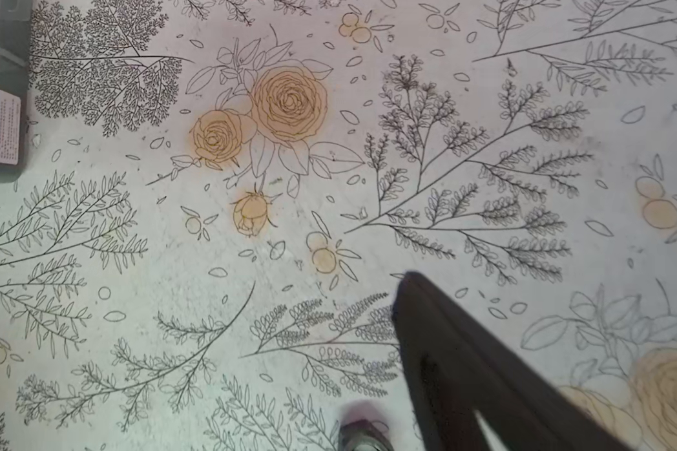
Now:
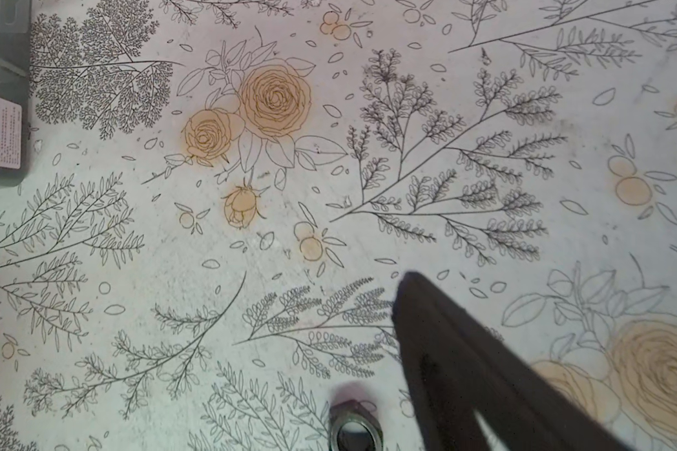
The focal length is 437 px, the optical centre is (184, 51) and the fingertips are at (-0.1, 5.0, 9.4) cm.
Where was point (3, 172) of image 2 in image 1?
[0, 168]
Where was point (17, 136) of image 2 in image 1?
[16, 129]
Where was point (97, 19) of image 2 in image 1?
[103, 9]
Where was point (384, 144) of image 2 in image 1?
[403, 154]
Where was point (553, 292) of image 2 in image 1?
[576, 315]
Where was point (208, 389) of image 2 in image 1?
[213, 404]
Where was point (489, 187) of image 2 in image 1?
[511, 204]
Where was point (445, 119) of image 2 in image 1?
[467, 130]
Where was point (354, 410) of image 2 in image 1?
[366, 432]
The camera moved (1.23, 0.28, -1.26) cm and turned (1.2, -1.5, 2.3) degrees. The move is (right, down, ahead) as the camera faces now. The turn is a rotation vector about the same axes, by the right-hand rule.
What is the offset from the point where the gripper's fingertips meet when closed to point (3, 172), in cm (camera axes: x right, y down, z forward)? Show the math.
Match in image 1: (0, 168)
Lens distortion: small
With the camera's turn undone = (0, 168) rotated by (-1.2, 1.5, -2.3) degrees = (17, 184)
Disparity in x = 17 − 3 = 14 px
Pixels from centre = 17 − 184 = -167 px
Depth = (focal length × move right − pixels from centre × move ahead) / disparity = (437 × 1.23 − (-167) × (-1.26)) / 14 = (537.51 − 210.42) / 14 = 327.09 / 14 = 23.4 cm
Right of the camera ≈ -9.7 cm
Down from the camera ≈ 6.1 cm
Offset = (right, down, depth) − fingertips = (-9.7, 6.1, 23.4) − (-0.1, 5.0, 9.4) = (-9.6, 1.1, 14.0) cm
If I closed now, would that point be between the fingertips? no
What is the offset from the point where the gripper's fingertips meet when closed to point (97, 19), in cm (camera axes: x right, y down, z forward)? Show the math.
Match in image 1: (103, 9)
Lens distortion: small
With the camera's turn undone = (103, 9) rotated by (-1.2, 1.5, -2.3) degrees = (113, 21)
Disparity in x = 113 − 97 = 16 px
Pixels from centre = 113 − 184 = -71 px
Depth = (focal length × move right − pixels from centre × move ahead) / disparity = (437 × 1.23 − (-71) × (-1.26)) / 16 = (537.51 − 89.46) / 16 = 448.05 / 16 = 28.0 cm
Right of the camera = (x − centre x) × depth / focal length = (97 − 184) × 28.0 / 437 = -5.6 cm
Down from the camera = (y − centre y) × depth / focal length = (19 − 51) × 28.0 / 437 = -2.1 cm
Offset = (right, down, depth) − fingertips = (-5.6, -2.1, 28.0) − (-0.1, 5.0, 9.4) = (-5.5, -7.1, 18.6) cm
If I closed now, would that point be between the fingertips? no
